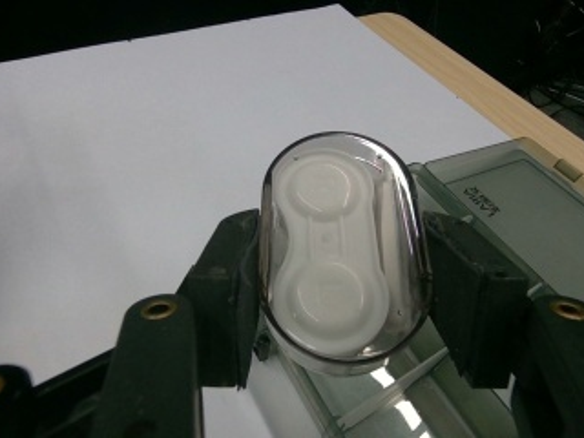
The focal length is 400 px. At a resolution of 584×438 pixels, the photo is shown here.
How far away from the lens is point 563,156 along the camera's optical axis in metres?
0.34

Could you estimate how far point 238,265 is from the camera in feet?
0.24

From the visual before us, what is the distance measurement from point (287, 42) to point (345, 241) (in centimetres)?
37.0

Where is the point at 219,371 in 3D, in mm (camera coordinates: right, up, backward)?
(-13, -28, -73)

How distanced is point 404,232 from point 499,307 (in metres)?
0.03

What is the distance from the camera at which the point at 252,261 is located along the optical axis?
81 millimetres

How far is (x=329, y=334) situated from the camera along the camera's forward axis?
0.247 feet

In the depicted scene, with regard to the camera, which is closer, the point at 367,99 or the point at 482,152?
the point at 482,152

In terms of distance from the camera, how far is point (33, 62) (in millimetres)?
349

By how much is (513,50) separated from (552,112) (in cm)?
28.9

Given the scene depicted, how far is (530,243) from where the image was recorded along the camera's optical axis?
25.0cm

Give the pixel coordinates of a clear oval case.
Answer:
(340, 261)

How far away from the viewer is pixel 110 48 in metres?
0.37

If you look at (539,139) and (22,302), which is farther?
(539,139)

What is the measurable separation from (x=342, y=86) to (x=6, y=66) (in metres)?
0.29

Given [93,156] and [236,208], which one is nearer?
[236,208]

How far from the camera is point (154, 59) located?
0.37 m

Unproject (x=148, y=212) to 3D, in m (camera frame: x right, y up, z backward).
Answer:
(-0.091, 0.004, -0.257)
